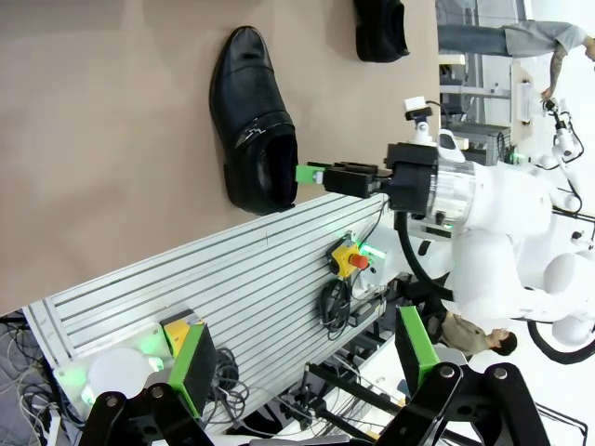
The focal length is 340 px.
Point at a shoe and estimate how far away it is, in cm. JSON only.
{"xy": [251, 116], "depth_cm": 42.3}
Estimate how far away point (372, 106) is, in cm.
70.5
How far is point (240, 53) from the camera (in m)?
0.420
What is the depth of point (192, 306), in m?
0.663
